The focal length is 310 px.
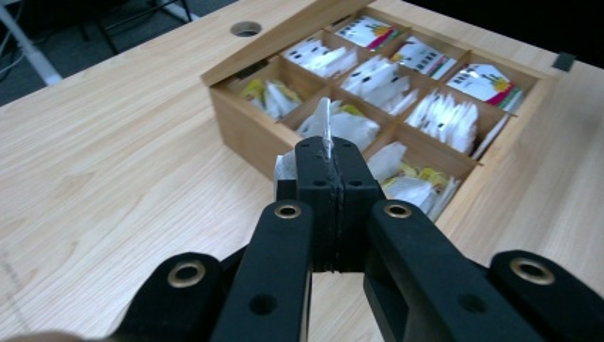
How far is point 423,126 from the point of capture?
248 millimetres

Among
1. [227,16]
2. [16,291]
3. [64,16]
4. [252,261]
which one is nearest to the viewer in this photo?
[252,261]

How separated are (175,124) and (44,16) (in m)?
2.151

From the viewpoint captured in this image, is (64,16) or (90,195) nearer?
(90,195)

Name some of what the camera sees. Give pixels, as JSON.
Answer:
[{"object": "thin pale tea bag", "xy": [325, 124]}]

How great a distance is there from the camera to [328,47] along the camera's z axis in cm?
34.2

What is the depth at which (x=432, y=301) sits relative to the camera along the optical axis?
51mm

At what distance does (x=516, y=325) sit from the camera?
0.152ft

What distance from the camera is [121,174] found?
1.017 ft

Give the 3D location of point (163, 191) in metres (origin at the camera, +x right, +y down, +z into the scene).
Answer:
(-0.134, 0.020, 0.297)

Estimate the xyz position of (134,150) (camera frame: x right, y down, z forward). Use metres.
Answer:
(-0.179, -0.023, 0.329)

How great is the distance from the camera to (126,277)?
0.247 meters

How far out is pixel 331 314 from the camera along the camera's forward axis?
0.231 metres

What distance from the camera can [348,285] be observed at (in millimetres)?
244

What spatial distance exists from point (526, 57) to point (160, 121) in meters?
0.496

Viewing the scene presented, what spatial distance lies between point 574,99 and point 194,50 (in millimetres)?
507

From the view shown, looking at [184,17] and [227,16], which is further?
[184,17]

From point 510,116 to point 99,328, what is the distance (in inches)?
14.21
